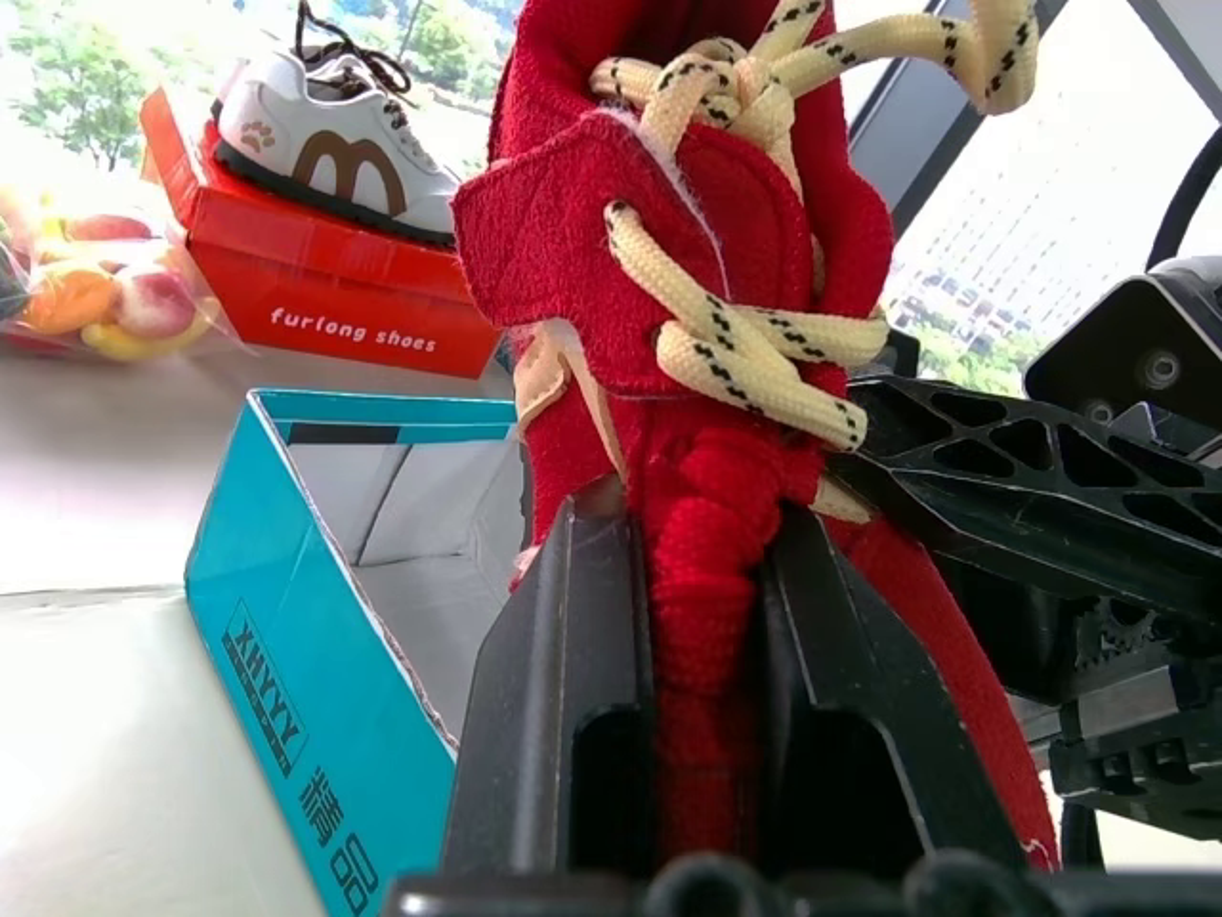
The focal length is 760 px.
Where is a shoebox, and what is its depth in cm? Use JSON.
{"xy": [302, 277], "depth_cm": 44.3}
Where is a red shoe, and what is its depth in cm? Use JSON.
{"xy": [634, 214], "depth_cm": 8.2}
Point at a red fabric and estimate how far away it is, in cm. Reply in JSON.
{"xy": [715, 469], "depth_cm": 7.5}
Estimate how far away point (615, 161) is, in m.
0.082
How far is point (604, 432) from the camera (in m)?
0.087
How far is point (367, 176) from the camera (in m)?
0.429
